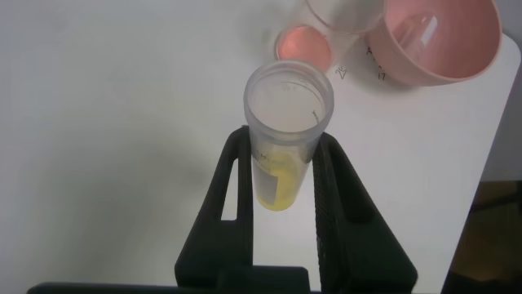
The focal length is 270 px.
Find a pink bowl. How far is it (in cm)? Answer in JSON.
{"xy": [461, 51], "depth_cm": 32.7}
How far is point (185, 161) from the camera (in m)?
0.286
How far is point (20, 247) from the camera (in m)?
0.249
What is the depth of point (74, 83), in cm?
27.8
